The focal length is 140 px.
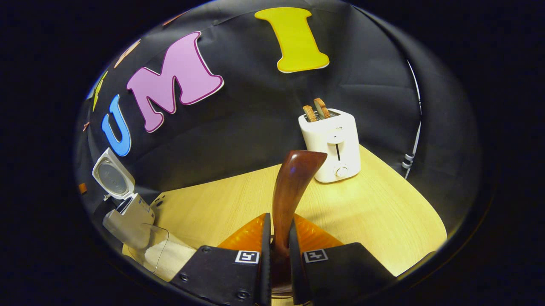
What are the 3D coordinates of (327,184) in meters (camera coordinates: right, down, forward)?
(0.133, 0.077, 0.313)

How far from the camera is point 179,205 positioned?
1.452 feet

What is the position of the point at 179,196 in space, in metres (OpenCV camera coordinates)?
(-0.470, 0.223, 0.528)

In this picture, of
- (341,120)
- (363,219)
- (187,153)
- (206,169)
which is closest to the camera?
(363,219)

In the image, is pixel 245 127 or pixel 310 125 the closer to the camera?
pixel 310 125

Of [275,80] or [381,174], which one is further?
[275,80]

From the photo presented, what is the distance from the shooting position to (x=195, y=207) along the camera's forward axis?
0.408 m

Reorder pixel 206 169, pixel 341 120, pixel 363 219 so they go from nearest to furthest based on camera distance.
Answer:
1. pixel 363 219
2. pixel 341 120
3. pixel 206 169

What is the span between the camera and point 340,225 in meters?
0.195

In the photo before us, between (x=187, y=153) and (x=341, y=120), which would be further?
(x=187, y=153)

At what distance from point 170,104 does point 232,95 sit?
20.9 centimetres

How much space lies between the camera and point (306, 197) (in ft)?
0.976

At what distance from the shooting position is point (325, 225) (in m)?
0.207

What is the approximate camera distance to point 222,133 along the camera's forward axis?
410mm

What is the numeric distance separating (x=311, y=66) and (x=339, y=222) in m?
0.439

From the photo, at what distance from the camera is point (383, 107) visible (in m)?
0.302

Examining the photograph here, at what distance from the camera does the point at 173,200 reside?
1.655 ft

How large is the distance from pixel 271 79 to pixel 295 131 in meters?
0.207

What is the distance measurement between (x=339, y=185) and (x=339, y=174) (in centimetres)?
3.4

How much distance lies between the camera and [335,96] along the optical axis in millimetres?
360

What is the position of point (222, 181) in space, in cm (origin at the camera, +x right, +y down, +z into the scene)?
(-21.4, 11.7, 53.7)

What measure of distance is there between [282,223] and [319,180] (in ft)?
0.809

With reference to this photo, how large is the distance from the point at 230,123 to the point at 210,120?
0.065 m
